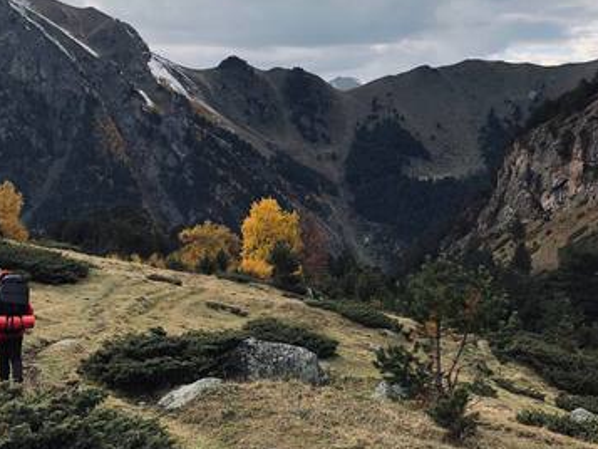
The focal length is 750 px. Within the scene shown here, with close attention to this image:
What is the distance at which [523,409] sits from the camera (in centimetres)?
2247

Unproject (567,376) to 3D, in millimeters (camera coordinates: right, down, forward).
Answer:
(11766, 6665, 32085)

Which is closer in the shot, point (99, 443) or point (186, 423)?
point (99, 443)

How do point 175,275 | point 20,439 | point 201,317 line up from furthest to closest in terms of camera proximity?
point 175,275, point 201,317, point 20,439

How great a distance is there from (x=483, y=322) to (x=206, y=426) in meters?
7.29

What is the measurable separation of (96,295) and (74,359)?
1326 cm

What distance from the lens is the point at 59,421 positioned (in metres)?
12.0

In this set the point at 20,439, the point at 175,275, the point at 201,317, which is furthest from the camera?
the point at 175,275

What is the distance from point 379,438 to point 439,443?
1.35 meters

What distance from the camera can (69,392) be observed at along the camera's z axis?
1355 cm

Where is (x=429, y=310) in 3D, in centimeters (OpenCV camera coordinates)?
(334, 220, 1880)

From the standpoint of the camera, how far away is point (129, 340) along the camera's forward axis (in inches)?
822

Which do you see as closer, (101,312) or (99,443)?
(99,443)

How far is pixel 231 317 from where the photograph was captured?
3488 centimetres

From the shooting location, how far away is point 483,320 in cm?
1839

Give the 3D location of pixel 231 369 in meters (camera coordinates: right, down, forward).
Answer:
(-1.81, 4.00, 20.88)

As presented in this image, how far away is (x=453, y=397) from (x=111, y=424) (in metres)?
7.11

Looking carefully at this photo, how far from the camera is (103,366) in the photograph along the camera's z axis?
19968 mm

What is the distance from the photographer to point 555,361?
111 ft

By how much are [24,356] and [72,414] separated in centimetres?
1095

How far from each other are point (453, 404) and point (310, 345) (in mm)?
12849

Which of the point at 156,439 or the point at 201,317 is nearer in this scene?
the point at 156,439

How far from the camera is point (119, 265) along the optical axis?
45679 millimetres
